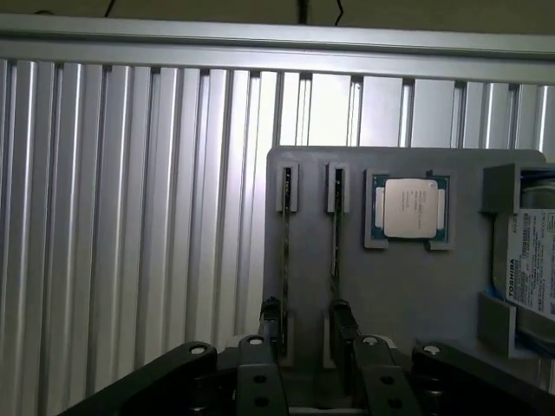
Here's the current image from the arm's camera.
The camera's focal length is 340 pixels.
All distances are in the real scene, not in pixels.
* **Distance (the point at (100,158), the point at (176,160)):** 64 millimetres
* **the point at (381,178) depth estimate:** 245 millimetres
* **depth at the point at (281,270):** 258 millimetres
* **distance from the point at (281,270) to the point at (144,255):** 111 millimetres
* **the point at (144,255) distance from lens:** 273 millimetres
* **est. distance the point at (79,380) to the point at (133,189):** 164 millimetres
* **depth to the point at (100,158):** 277 millimetres
